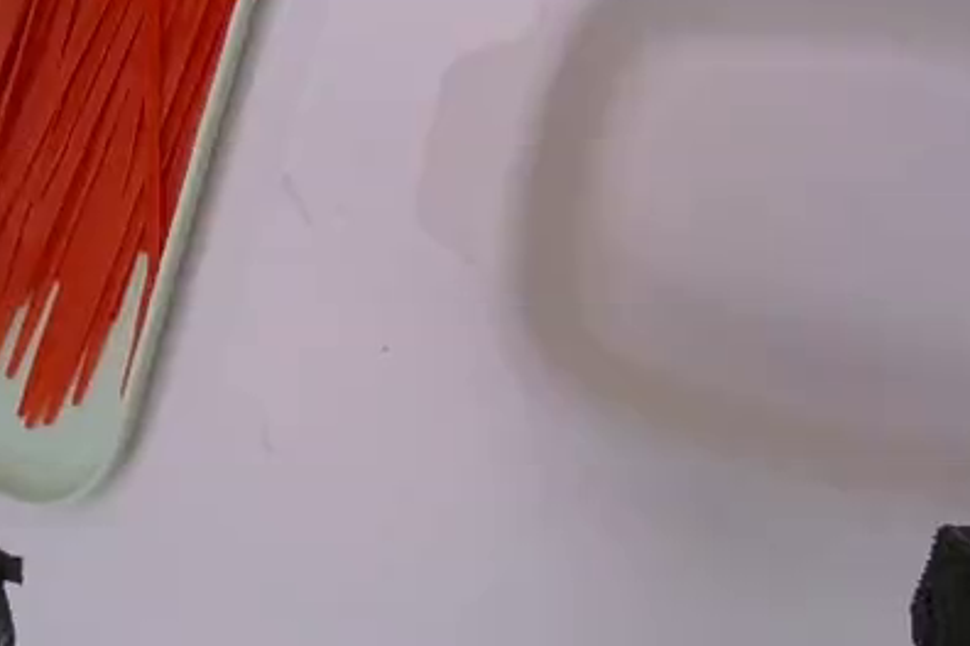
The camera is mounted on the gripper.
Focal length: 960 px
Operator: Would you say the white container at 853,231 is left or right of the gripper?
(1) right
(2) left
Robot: 1
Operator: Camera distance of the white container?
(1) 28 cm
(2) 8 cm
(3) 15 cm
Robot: 1
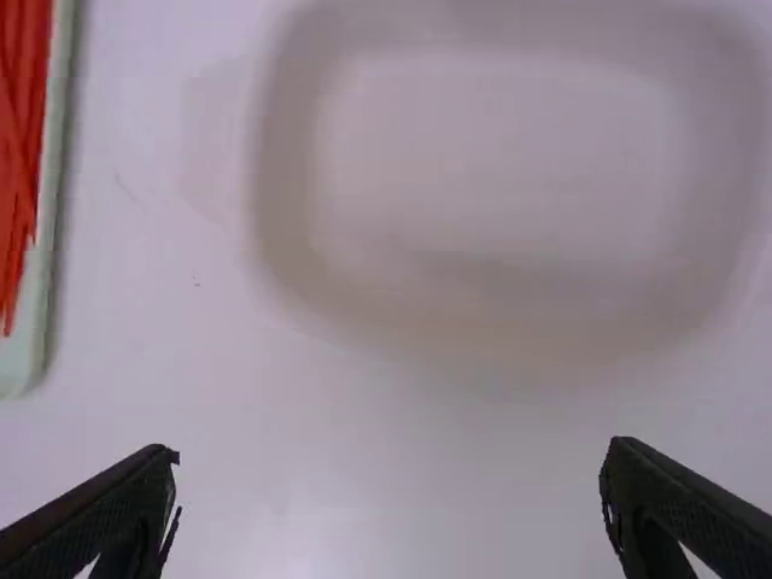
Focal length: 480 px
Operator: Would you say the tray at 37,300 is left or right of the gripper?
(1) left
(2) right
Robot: 1
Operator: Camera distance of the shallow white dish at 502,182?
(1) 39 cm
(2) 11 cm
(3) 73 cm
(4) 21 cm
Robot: 4
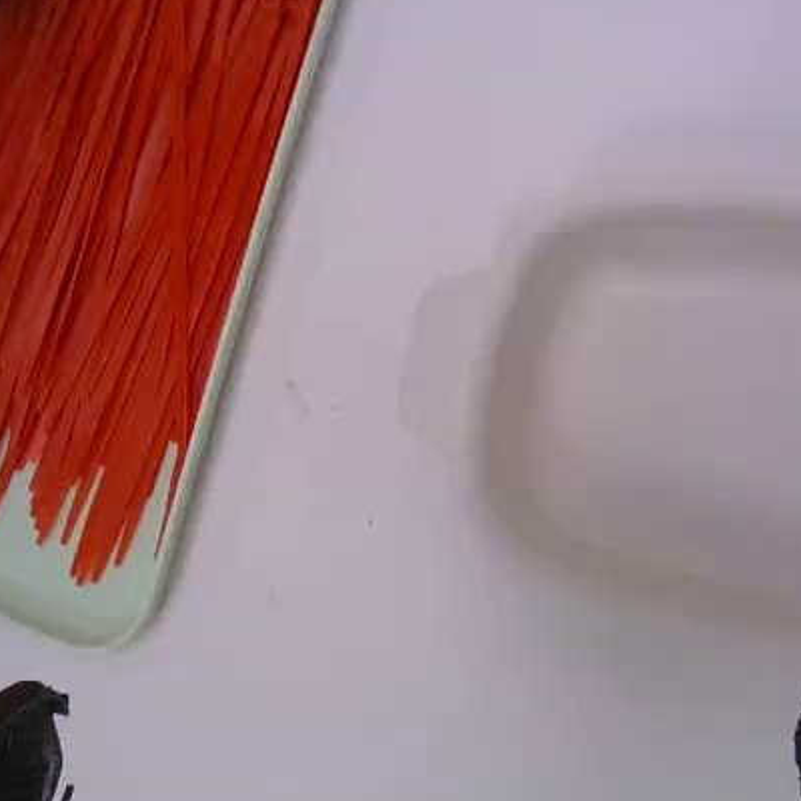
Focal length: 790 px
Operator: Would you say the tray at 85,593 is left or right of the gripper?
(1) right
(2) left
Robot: 2
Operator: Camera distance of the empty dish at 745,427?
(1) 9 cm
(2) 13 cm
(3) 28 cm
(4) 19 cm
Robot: 3
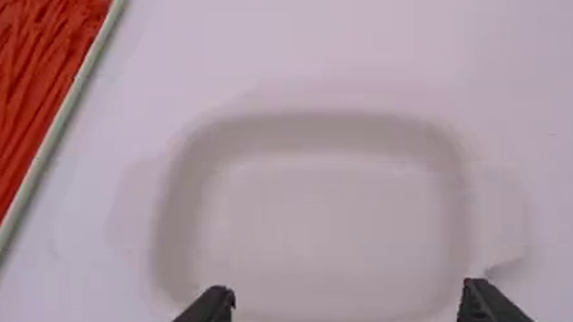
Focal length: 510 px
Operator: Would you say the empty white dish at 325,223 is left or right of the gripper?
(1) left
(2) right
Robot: 1
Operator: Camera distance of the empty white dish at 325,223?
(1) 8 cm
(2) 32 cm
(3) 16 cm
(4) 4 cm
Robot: 2
